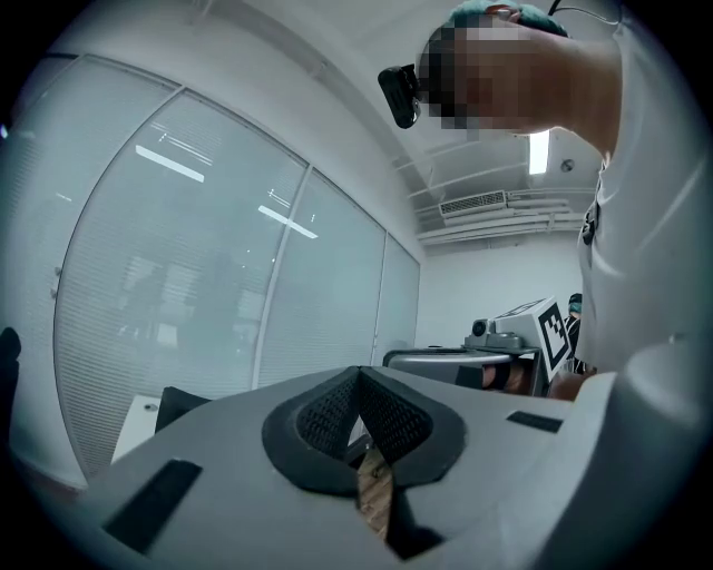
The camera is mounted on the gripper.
The spot at (x=404, y=138) is farther from the camera than the spot at (x=244, y=169) by 3 feet.
The z-distance from the camera to the spot at (x=502, y=220) is 6 feet.
Measured point to point, the spot at (x=502, y=220) and the spot at (x=244, y=169) are 9 feet apart.
From the lens, the spot at (x=364, y=343) is about 5 feet away.
The camera depth at the spot at (x=407, y=224) is 7 feet.
